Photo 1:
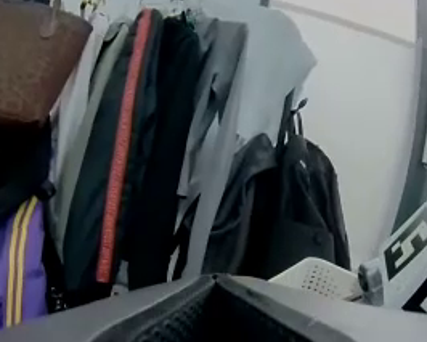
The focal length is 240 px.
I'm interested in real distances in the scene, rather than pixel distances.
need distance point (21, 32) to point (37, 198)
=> 13.7 in or so.
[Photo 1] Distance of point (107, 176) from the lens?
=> Close to 18.7 in.
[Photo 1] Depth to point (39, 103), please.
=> Approximately 14.5 in.
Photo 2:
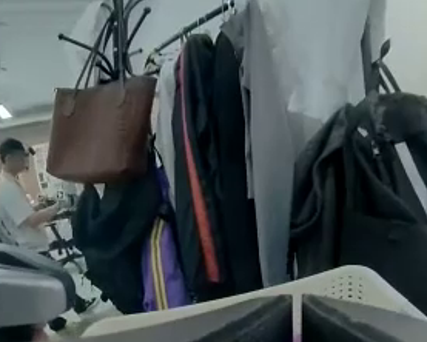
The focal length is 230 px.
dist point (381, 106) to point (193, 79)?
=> 16.9 in
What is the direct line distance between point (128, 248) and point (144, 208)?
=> Somewhere around 5.3 in.
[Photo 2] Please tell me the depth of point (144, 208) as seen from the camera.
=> Roughly 27.1 in.
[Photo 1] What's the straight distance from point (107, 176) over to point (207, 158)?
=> ~8.5 in
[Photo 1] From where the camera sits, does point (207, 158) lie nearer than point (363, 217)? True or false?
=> True
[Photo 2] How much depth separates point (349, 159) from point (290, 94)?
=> Depth difference is 7.9 in.
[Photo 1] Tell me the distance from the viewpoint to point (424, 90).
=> Roughly 38.1 in.
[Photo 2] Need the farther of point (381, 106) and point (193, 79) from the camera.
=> I'd go with point (193, 79).
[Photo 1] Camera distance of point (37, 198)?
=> Approximately 18.4 in.
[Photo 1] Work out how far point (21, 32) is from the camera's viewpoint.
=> Maybe 13.8 in.
